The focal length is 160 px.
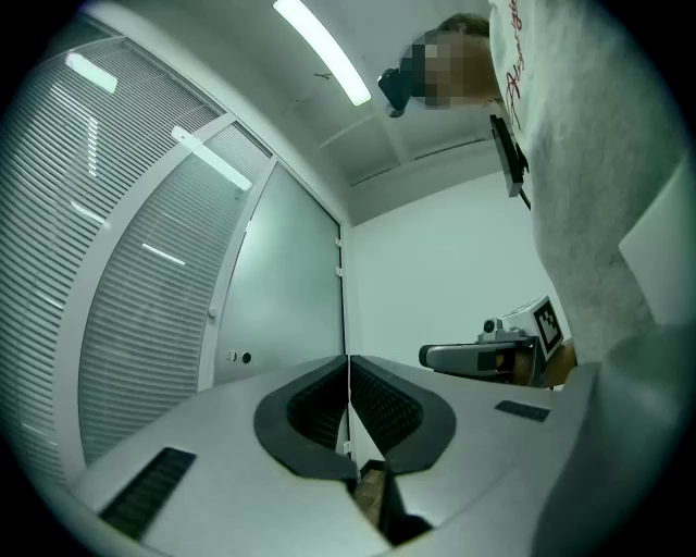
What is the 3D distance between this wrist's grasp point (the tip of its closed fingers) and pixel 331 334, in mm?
1000

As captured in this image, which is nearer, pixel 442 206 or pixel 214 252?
pixel 214 252

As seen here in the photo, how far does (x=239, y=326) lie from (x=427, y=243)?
1.461m

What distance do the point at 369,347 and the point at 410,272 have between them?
2.344 ft

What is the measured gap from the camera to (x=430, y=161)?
1898mm

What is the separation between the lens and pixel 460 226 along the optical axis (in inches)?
48.49

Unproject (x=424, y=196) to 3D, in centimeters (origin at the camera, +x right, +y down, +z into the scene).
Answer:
(94.2, -101.4, 179.0)

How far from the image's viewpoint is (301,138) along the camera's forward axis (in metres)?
1.485

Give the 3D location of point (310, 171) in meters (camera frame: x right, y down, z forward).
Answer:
(-0.373, -1.069, 1.443)

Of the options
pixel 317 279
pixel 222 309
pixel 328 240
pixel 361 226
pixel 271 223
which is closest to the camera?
pixel 222 309

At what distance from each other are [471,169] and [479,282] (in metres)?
1.648

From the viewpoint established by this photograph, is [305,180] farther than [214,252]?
Yes

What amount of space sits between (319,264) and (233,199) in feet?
2.248

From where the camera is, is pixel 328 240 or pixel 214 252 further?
pixel 328 240

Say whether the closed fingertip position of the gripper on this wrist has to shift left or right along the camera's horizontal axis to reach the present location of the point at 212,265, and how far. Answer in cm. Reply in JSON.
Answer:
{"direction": "left", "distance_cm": 52.4}

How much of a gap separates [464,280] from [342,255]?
1.049 meters

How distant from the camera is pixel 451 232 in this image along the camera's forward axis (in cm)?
126.0

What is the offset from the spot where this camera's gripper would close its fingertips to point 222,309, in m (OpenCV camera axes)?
(-0.465, 0.059, 0.397)

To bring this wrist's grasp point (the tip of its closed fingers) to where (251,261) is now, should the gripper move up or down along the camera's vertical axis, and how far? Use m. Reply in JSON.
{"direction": "up", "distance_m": 0.132}

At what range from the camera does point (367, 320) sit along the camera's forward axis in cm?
138.0

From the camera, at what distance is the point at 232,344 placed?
51.4 centimetres

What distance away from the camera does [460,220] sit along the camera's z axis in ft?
4.100

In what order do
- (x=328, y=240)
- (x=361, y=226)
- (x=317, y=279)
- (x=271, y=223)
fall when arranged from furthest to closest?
(x=361, y=226) → (x=328, y=240) → (x=317, y=279) → (x=271, y=223)

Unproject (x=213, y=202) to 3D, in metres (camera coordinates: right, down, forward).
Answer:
(-0.589, -0.333, 0.564)

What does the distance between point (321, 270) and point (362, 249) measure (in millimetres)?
673

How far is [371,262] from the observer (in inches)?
62.38

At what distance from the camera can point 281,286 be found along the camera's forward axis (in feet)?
2.681
